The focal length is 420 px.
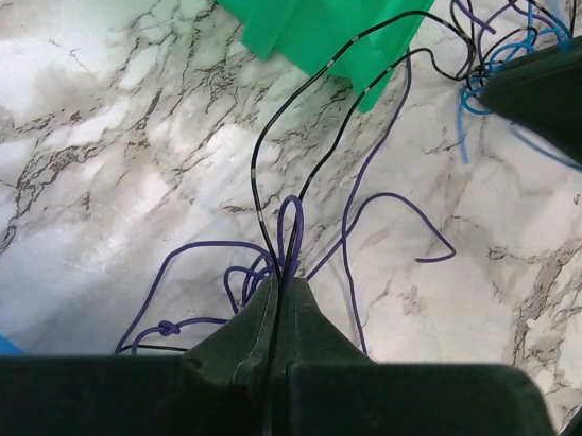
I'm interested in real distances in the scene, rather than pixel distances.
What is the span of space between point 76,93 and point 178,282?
0.092 m

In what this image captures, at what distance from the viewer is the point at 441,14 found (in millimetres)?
228

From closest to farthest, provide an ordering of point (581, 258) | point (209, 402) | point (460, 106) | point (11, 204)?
point (209, 402), point (11, 204), point (460, 106), point (581, 258)

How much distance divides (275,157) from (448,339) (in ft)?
0.461

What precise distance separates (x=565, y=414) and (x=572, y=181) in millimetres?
148

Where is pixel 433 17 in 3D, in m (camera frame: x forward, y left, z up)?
(0.225, -0.077, 0.108)

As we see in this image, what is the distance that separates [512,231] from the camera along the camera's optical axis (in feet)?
0.790

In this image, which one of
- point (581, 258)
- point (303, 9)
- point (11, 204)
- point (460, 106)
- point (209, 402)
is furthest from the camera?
point (581, 258)

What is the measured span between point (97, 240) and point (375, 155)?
0.458 feet

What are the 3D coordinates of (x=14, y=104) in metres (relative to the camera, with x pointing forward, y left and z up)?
(0.175, 0.114, 0.047)

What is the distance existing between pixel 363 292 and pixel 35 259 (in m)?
0.152

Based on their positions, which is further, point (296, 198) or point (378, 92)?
point (296, 198)

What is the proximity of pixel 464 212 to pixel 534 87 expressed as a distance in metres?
0.088

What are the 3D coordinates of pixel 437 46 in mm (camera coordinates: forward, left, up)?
(227, -80, 94)

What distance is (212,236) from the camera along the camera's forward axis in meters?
0.196

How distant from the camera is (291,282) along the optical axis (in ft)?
0.441

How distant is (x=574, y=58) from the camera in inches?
5.67

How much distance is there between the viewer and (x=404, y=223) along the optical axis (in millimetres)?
222

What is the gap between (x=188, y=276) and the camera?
193 mm

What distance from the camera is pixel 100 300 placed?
0.183 m

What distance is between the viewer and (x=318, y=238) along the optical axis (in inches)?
8.24

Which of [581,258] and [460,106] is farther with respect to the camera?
[581,258]
